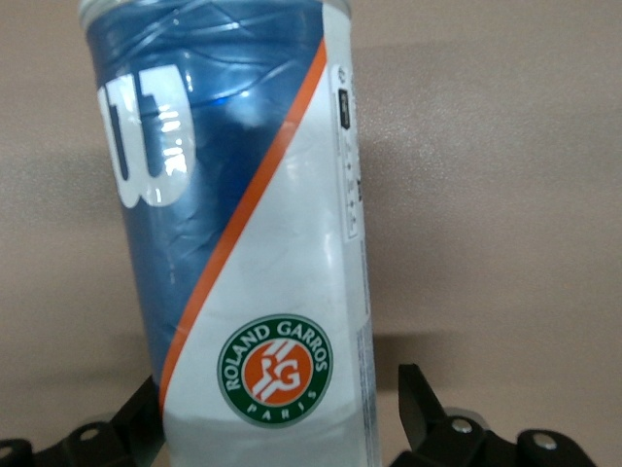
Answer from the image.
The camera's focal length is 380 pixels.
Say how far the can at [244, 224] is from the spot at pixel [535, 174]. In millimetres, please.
I'd say 128 millimetres.

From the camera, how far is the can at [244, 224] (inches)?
Close to 3.6 inches.

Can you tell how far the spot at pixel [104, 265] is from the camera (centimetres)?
About 16.7 centimetres.

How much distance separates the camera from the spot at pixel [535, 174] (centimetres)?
Its depth is about 15.5 centimetres.

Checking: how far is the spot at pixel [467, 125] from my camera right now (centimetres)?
Around 15.2 centimetres.

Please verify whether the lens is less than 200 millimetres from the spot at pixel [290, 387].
Yes.

